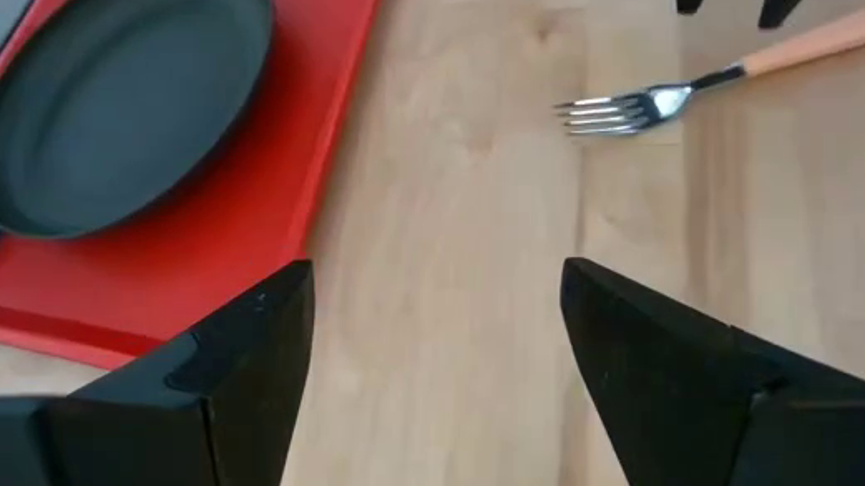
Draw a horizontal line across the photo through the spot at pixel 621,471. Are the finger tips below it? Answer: No.
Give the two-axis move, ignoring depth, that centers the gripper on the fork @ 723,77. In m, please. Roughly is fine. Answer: 0.15 meters to the right and 0.02 meters up should do it.
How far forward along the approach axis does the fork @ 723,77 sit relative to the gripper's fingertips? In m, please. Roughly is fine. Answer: Roughly 0.17 meters ahead of the tips.
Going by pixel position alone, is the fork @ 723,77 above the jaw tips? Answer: Yes.
